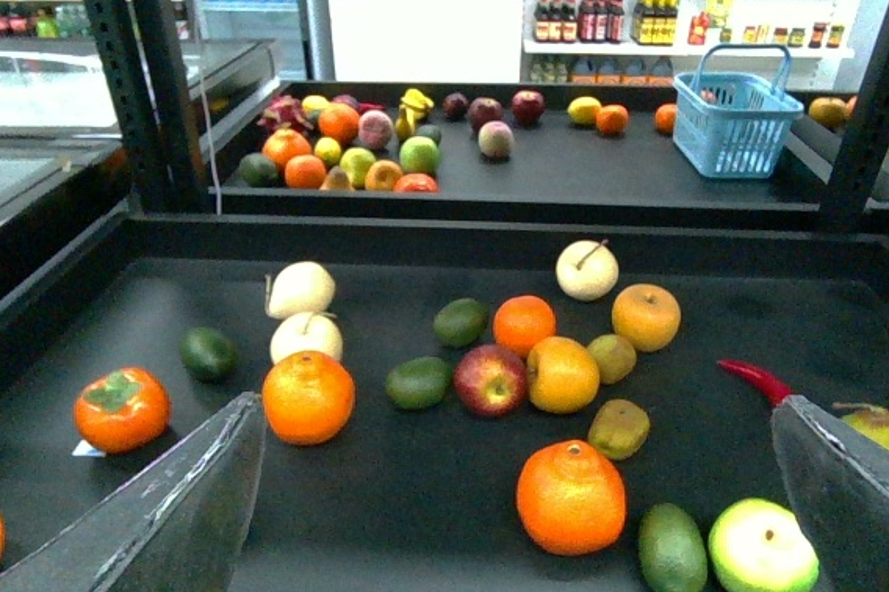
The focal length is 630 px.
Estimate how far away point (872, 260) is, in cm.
92.4
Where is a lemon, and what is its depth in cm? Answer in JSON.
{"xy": [583, 110], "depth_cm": 156.8}
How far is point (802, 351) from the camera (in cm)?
80.7
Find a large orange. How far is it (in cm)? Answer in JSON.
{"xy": [568, 490], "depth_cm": 53.1}
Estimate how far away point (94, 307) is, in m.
0.915
